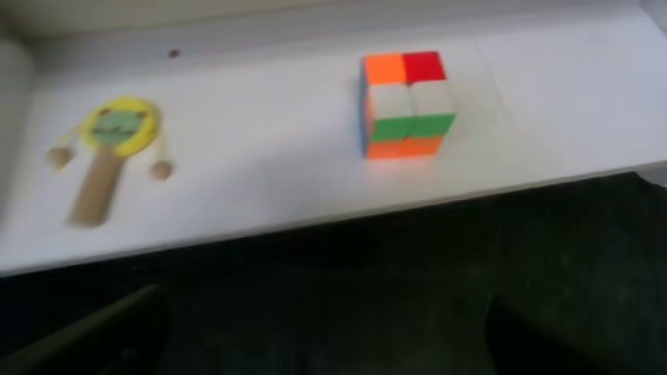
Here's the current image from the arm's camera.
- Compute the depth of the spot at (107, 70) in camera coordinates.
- It's 28.4 cm away.
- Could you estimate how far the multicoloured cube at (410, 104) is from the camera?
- Roughly 21.0 cm from the viewpoint.
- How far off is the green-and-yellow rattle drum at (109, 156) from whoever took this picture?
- I'd say 24.2 cm.
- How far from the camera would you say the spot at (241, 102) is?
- About 27.1 cm.
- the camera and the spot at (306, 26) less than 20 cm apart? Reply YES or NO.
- NO.
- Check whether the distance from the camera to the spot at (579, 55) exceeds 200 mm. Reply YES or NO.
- YES.
